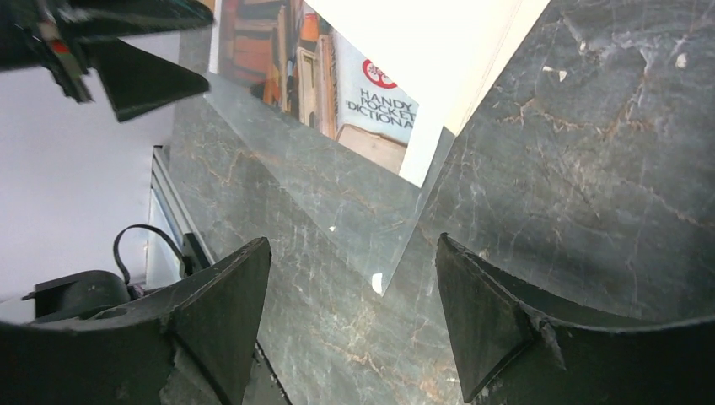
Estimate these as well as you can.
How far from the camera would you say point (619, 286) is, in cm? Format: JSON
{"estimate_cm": 11.8}
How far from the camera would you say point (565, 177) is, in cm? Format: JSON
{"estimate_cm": 12.8}
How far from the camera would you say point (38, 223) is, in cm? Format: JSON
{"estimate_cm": 54.8}
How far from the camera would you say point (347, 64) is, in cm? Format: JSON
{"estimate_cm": 20.9}
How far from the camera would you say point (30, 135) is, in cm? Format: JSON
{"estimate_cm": 48.7}
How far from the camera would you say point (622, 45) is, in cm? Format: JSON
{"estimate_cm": 11.2}
